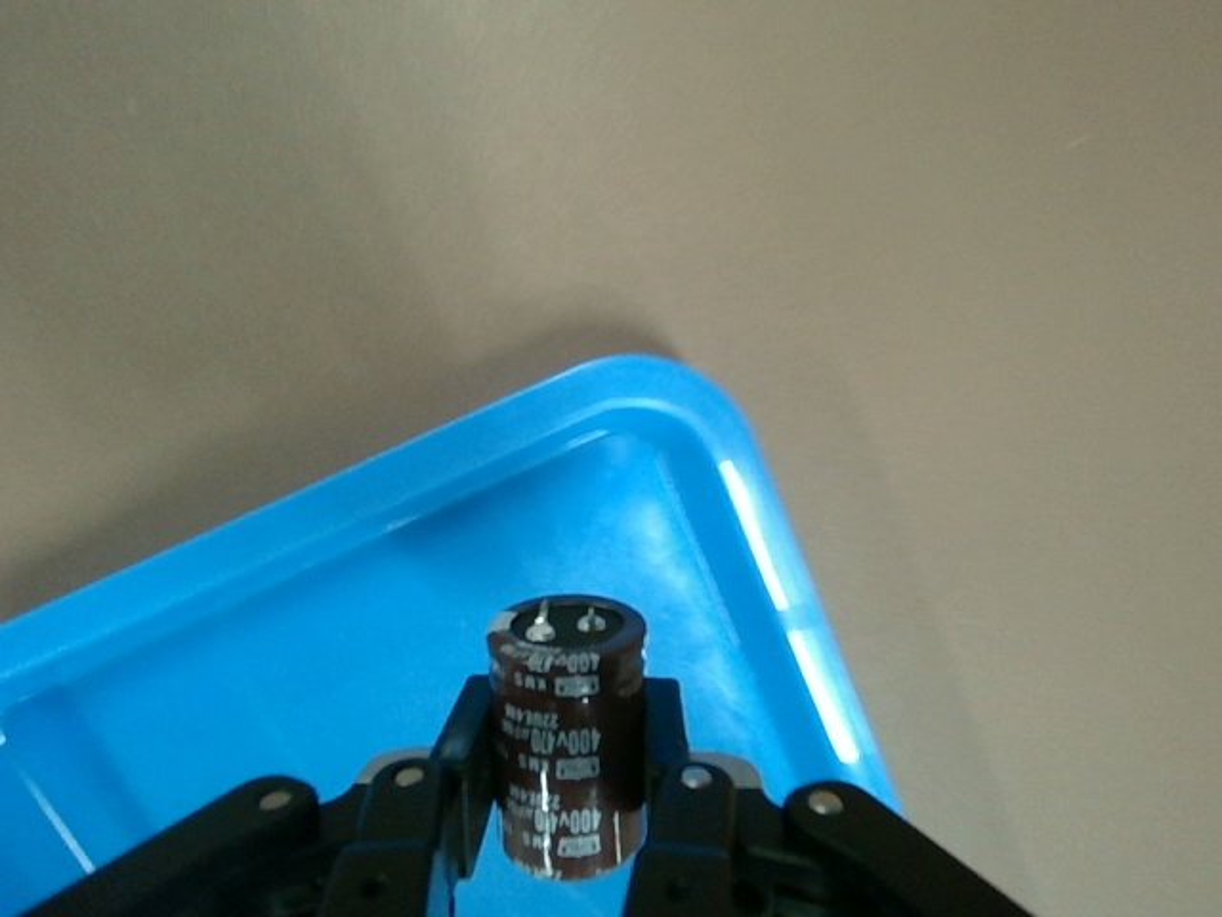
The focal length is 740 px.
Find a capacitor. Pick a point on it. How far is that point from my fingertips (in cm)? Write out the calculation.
Where the fingertips would meet: at (570, 746), depth ~ 16.4 cm
Capacitor: at (564, 711), depth ~ 12.7 cm
Forward = object depth - fingertip depth = 12.7 - 16.4 = -3.7 cm
Right of the fingertips ~ 0.1 cm
Down from the fingertips ~ -2.0 cm
Straight-line distance = sqrt(forward**2 + right**2 + down**2) = sqrt((-3.7)**2 + 0.1**2 + (-2.0)**2) = 4.2 cm
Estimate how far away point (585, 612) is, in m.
0.14
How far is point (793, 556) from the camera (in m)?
0.21
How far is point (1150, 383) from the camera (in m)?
0.24
